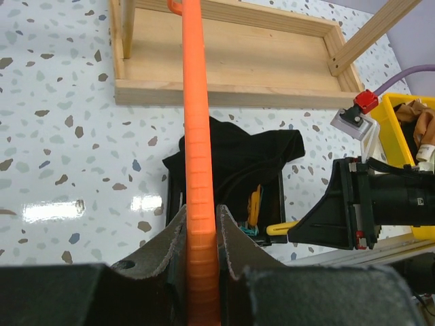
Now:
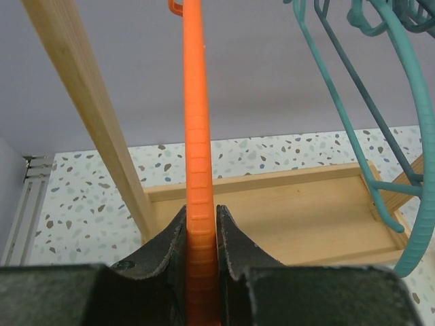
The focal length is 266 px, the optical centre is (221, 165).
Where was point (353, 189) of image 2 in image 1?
[317, 47]
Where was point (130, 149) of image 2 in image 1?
out of view
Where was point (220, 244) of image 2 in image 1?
on the gripper
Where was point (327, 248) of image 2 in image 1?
[292, 87]
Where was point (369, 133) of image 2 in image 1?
[333, 7]
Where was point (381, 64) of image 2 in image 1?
out of view
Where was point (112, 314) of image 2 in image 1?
on the gripper
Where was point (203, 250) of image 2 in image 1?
moved
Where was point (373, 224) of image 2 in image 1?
[329, 78]
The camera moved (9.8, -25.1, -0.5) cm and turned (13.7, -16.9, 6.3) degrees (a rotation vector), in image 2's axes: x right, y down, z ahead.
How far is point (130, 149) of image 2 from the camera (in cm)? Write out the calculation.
Same point in image 1: out of view, so can't triangulate
Depth by eye ≈ 71.2 cm
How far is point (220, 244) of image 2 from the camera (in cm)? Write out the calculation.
Same point in image 1: it moves with the camera, so can't triangulate
Depth by eye ≈ 9.2 cm
